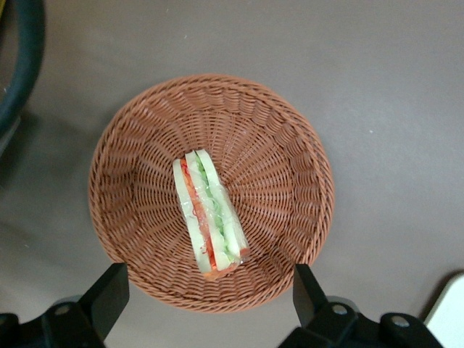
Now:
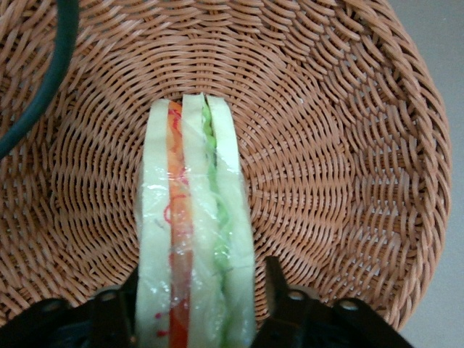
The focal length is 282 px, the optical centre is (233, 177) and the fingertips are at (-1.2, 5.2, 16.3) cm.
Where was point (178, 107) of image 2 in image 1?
[184, 161]
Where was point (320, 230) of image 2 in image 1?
[278, 215]
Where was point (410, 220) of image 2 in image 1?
[316, 208]
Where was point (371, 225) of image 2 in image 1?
[302, 212]
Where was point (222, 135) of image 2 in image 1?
[208, 169]
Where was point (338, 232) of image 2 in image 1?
[288, 216]
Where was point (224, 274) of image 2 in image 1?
[220, 227]
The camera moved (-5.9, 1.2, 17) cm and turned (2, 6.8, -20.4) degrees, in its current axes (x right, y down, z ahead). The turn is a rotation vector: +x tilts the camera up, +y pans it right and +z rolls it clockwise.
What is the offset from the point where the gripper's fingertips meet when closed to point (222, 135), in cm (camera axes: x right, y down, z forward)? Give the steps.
In image 1: (208, 169)
Lens distortion: small
Without the rotation = (208, 169) rotated by (-2, -6.8, 20.4) degrees = (177, 164)
Shift in x = 177 - 222 = -45 px
Pixels from centre = 177 - 233 = -56 px
Depth = (focal length * move right - pixels from centre * move ahead) / shift = (282 * (-5.9) - (-56) * 17) / (-45) = (-1663.8 - (-952)) / (-45) = -711.8 / (-45) = 15.8 cm
Right of the camera = (x - centre x) * depth / focal length = (222 - 233) * 15.8 / 282 = -0.6 cm
Down from the camera = (y - centre y) * depth / focal length = (135 - 177) * 15.8 / 282 = -2.4 cm
From the fingertips = (right, down, depth) - fingertips = (-0.6, -2.4, 15.8) - (-1.2, 5.2, 16.3) = (0.6, -7.6, -0.5) cm
Would the fingertips close on that exact spot? no
